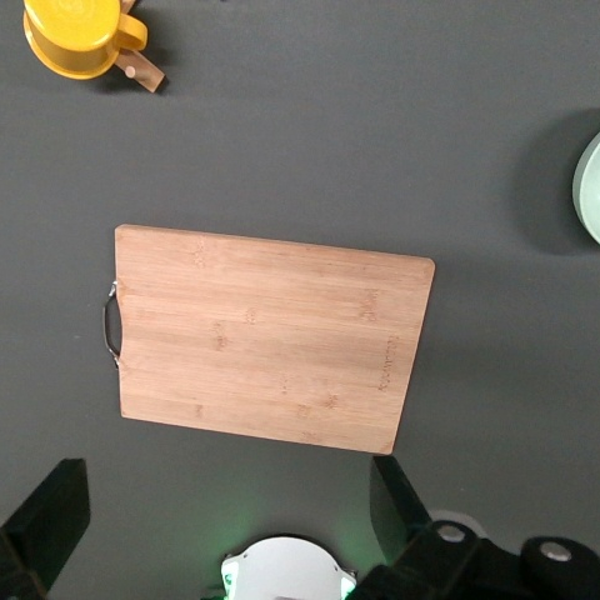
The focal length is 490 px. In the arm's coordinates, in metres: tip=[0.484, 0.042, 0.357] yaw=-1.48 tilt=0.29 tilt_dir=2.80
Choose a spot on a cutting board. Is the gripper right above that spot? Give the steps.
Cutting board: at (264, 338)
Spot straight below the gripper: (292, 247)
Offset right in the picture ≈ -0.031 m
Offset up in the picture ≈ -0.101 m
Picture right, in the arm's axes = (cos(yaw), sin(yaw)) = (cos(-1.48), sin(-1.48)) = (0.091, -0.996)
Picture up, in the arm's axes = (-sin(yaw), cos(yaw)) = (0.996, 0.091)
Move = offset right × picture right + offset up × picture up = -0.031 × (0.091, -0.996) + (-0.101) × (0.996, 0.091) = (-0.103, 0.022) m
Goal = tip + move = (0.484, 0.042) + (-0.103, 0.022) = (0.381, 0.064) m
Distance to move = √((-0.103)² + 0.022²) = 0.105 m
Lined up (within 0.02 m)? 0.105 ≥ 0.02, so no
